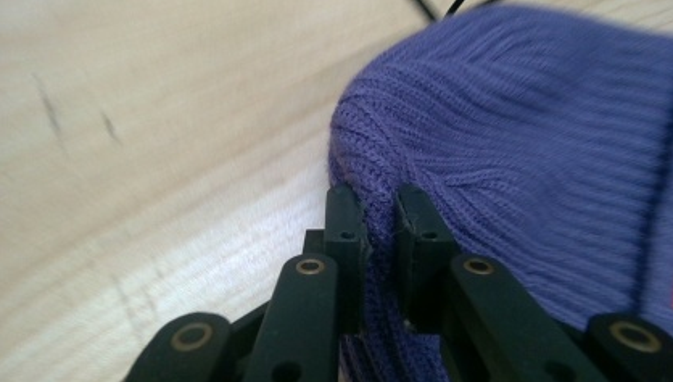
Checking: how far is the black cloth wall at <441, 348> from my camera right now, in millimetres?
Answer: I can't answer that: there isn't a black cloth wall in the photo.
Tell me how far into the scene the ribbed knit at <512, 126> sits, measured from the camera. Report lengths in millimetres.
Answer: 156 mm
